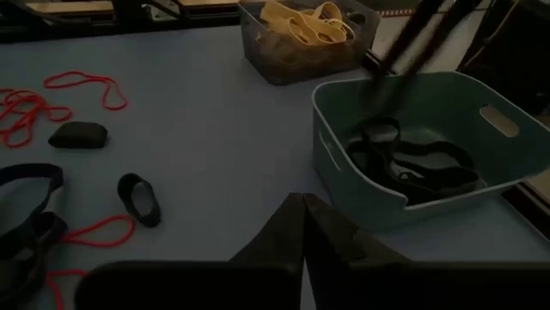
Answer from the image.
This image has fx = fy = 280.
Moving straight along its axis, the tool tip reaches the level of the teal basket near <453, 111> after 9 inches.
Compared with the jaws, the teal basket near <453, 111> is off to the right.
